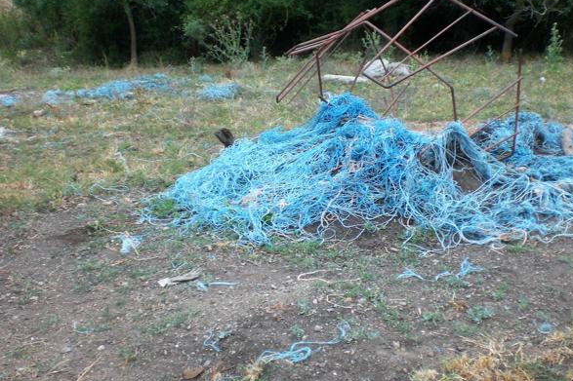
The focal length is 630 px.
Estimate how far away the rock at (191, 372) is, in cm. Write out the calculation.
Edges: (181, 374), (204, 370)
Real size ≈ 11.1 cm
Size in the image = √((204 - 181)² + (374 - 370)²) = 23 px
Depth = focal length · real size / size in the image = 630 · 11.1 / 23 = 304.0 cm
